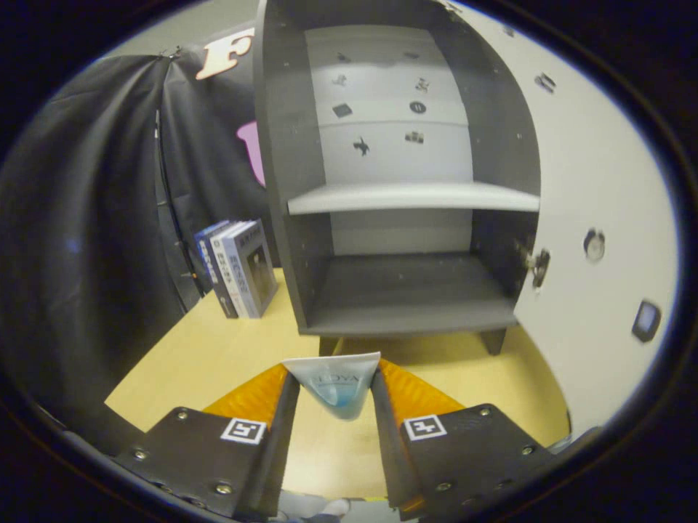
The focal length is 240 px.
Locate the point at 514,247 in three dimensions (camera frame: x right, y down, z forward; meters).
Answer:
(0.285, -0.031, 0.339)

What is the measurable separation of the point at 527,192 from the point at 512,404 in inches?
15.83

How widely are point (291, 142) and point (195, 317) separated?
0.616 meters

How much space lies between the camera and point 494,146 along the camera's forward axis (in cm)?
34.0

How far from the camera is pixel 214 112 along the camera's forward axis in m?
0.552

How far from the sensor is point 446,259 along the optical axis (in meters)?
0.516

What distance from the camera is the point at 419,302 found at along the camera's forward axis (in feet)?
1.250

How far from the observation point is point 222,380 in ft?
1.232

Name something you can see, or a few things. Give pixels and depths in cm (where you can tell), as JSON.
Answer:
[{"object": "tube", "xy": [337, 385]}, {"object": "cabinet", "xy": [410, 290], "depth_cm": 41.6}]

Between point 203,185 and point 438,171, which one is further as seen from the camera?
point 203,185

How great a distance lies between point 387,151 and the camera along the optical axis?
18.45 inches

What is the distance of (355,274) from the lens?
49.1cm

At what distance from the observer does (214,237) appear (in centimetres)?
48.3

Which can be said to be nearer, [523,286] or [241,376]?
[523,286]

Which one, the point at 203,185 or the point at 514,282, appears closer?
the point at 514,282

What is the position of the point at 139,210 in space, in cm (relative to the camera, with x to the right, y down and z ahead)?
(-74.5, -22.6, 59.3)

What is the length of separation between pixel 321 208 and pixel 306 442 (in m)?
0.389

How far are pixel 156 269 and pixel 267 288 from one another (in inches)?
20.11
